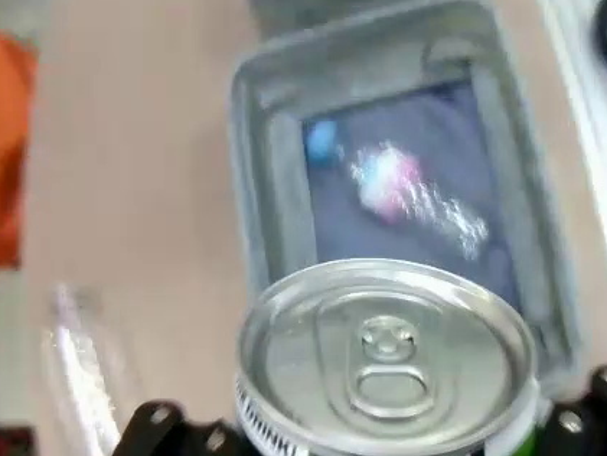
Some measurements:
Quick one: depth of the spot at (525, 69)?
Approximately 443 mm.
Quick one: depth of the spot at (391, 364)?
Approximately 103 mm.
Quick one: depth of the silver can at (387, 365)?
Approximately 102 mm.
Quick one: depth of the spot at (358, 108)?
Approximately 468 mm.
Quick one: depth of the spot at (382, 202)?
Approximately 403 mm.
